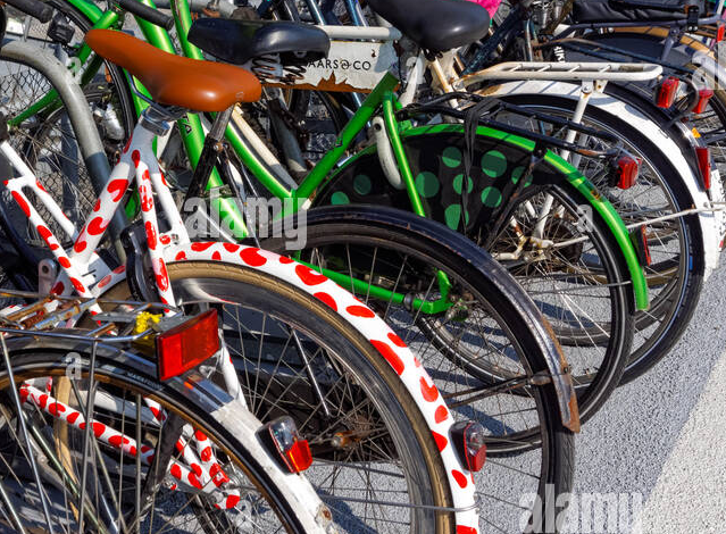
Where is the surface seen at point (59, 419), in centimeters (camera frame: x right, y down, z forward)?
(-57, 29, 186)

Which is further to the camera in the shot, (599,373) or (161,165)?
(599,373)

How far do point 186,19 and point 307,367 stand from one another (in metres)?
1.60

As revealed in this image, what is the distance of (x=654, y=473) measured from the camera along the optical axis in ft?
9.96

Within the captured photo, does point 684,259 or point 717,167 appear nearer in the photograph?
point 684,259

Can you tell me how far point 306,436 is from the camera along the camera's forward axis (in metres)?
2.48

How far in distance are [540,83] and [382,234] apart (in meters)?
1.06

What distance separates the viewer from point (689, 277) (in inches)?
124

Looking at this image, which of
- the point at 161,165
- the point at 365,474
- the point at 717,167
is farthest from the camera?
the point at 717,167

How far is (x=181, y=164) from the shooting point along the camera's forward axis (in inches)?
149

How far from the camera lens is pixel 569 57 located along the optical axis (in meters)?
3.99

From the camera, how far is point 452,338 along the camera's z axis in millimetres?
3183

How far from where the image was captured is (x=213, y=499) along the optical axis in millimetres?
2053

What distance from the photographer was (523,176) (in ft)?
9.13

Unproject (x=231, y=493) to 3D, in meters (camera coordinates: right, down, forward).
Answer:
(-0.27, 0.46, 2.03)

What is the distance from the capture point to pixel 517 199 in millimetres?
2799

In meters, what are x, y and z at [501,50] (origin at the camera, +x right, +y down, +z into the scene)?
(0.50, -0.79, 3.80)

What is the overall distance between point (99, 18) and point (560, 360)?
1966 mm

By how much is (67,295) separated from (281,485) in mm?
762

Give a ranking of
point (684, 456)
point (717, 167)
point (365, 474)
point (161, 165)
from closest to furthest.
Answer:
point (161, 165)
point (365, 474)
point (684, 456)
point (717, 167)

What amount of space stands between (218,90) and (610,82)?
201cm

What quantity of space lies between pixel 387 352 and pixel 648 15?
2452mm

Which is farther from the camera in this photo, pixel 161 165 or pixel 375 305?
pixel 375 305
